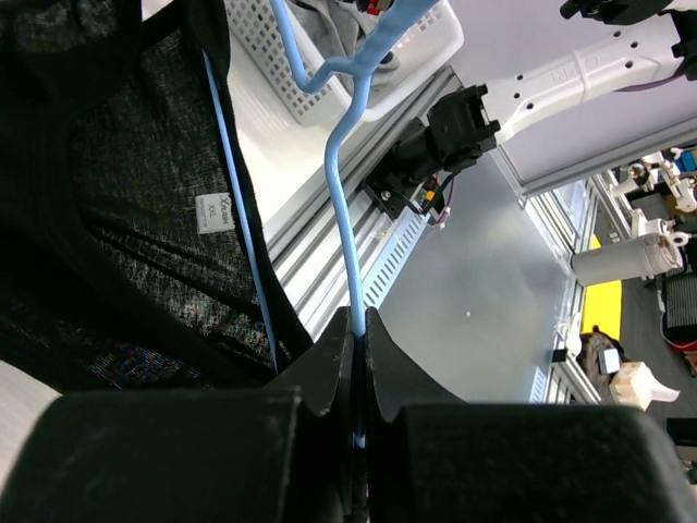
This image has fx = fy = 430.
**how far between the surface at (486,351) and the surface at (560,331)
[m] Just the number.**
0.284

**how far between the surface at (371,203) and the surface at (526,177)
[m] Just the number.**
0.483

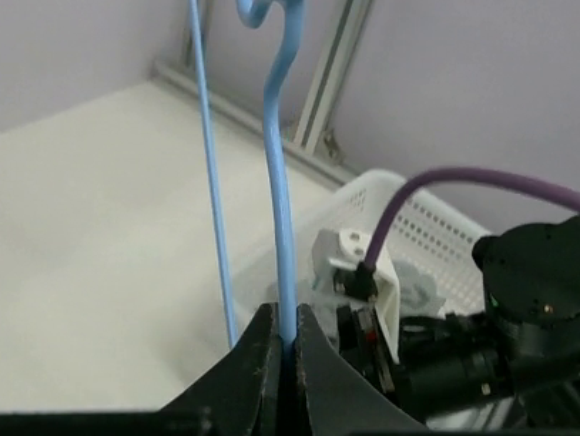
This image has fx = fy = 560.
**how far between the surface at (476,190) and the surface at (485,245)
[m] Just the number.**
0.531

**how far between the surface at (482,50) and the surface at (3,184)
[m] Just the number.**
0.636

